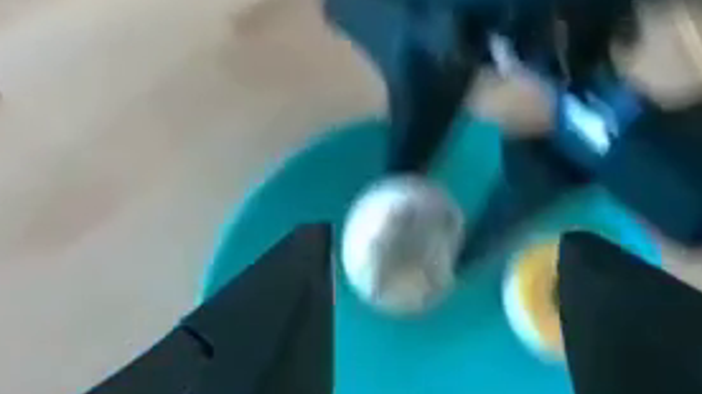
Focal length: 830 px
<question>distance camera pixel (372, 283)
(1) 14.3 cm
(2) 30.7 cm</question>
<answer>(2)</answer>
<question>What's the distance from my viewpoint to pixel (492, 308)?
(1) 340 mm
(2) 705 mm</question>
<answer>(1)</answer>
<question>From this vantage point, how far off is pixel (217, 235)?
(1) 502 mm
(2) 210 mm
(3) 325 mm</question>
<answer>(3)</answer>
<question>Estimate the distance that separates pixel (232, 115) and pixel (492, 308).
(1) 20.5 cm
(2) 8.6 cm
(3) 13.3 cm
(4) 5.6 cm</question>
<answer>(3)</answer>
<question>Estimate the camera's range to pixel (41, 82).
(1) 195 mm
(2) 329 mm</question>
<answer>(2)</answer>
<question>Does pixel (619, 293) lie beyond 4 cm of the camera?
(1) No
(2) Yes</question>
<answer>(2)</answer>
